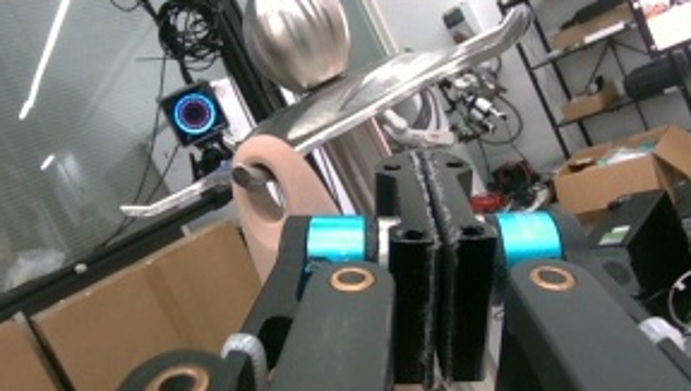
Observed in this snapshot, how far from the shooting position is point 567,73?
9.740ft

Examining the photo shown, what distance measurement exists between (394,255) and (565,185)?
8.942 feet

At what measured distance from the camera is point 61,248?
2517 millimetres

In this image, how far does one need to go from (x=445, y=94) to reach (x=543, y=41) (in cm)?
65.3

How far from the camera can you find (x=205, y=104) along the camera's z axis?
1262mm

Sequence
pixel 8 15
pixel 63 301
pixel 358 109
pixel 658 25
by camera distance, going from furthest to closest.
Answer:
pixel 8 15
pixel 63 301
pixel 658 25
pixel 358 109

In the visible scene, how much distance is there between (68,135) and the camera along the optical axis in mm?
2623

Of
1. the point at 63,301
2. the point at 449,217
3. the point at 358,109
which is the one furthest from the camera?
the point at 63,301

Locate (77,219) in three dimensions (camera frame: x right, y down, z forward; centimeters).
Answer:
(-130.2, 11.5, 258.0)

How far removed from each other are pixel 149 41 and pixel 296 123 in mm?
3104

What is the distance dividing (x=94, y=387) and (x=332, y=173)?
6.114ft

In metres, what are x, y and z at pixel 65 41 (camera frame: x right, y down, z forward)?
(-1.434, -0.790, 2.682)

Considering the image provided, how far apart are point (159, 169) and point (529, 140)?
219.3 centimetres

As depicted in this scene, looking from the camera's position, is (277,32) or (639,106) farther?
(639,106)

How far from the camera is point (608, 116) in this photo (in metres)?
2.835

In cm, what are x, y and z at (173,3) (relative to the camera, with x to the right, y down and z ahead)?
(-43.0, -48.2, 130.1)

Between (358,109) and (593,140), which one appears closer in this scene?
(358,109)

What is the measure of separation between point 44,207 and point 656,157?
281.6 centimetres

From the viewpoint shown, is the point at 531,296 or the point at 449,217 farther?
the point at 449,217

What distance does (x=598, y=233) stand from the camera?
5.244ft

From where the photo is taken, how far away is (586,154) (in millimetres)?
2760

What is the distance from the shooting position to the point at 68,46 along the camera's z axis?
2689mm

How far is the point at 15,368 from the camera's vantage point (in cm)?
161.9
